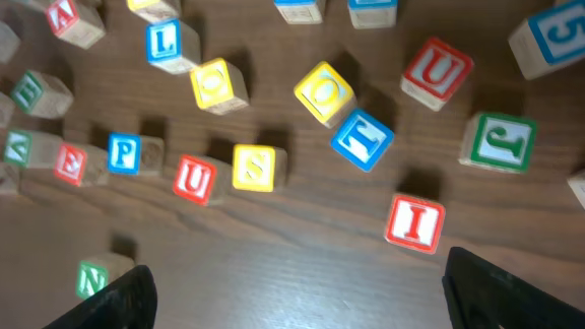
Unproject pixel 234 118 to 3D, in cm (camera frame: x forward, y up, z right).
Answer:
(26.7, 3.7, -4.7)

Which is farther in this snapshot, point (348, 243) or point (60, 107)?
point (60, 107)

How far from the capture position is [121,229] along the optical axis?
0.296m

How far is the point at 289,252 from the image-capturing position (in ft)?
0.828

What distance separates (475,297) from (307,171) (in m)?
0.175

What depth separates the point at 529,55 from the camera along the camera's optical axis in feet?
0.643

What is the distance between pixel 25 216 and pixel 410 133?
37.3 cm

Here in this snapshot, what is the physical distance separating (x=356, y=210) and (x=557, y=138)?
13.4 cm

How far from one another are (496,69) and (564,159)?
0.071m

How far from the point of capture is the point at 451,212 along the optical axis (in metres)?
0.223

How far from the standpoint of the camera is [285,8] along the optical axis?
0.757 ft

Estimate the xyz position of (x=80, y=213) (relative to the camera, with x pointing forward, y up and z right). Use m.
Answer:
(0.309, -0.047, -0.201)

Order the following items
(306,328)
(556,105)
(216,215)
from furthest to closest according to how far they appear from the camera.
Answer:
(216,215) → (306,328) → (556,105)

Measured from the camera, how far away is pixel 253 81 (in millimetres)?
264

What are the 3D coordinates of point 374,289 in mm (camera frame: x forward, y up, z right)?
(235, -90, 58)

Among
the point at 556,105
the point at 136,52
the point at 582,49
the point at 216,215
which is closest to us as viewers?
the point at 582,49

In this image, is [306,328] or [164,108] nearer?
[306,328]

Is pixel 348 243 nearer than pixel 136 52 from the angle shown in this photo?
Yes

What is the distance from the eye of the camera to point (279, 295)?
254 mm

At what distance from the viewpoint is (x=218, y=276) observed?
0.879 ft

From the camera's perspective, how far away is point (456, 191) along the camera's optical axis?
0.222m

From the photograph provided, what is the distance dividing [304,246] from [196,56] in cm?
17.6

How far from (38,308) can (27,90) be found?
0.694 feet
